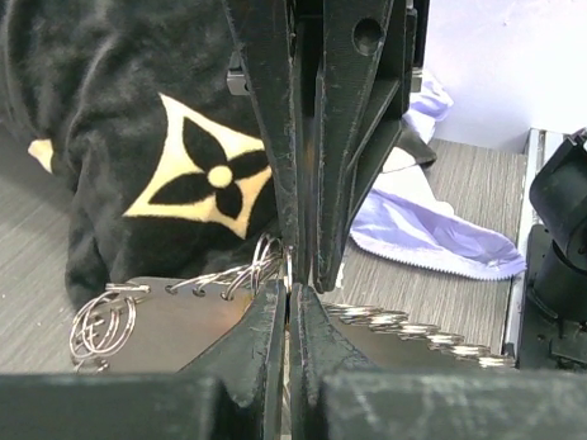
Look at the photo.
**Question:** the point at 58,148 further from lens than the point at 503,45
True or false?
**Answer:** false

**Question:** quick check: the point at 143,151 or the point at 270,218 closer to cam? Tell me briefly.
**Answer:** The point at 143,151, I think.

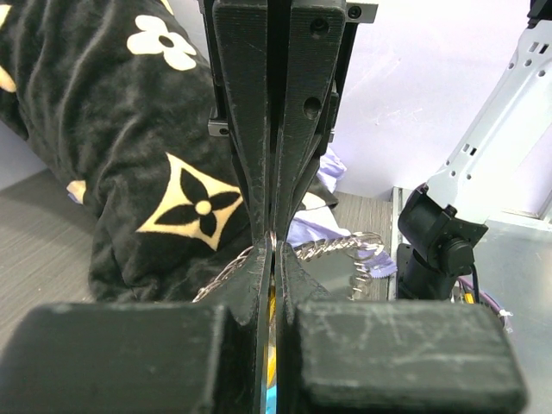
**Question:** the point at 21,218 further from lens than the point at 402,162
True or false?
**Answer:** false

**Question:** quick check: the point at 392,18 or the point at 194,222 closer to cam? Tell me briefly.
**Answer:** The point at 194,222, I think.

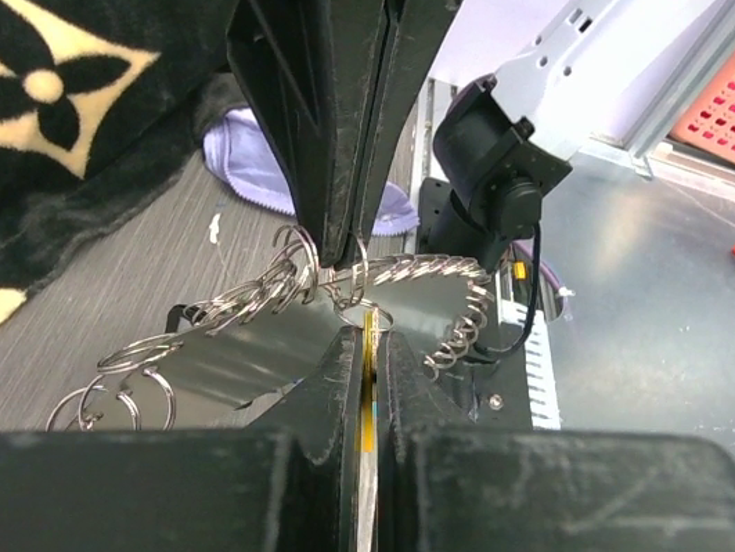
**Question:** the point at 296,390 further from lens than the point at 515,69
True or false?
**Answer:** false

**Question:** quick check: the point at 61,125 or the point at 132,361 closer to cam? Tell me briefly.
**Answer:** The point at 132,361, I think.

